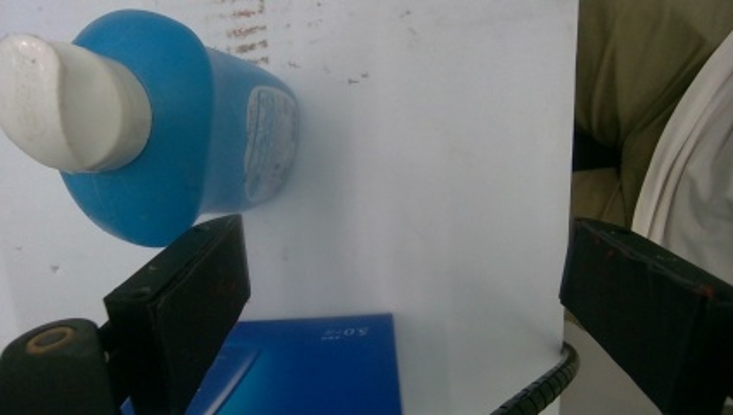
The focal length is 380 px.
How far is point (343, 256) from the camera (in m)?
0.281
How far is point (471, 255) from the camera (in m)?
0.280
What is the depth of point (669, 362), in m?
0.067
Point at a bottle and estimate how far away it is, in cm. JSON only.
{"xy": [159, 120], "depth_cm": 10.8}
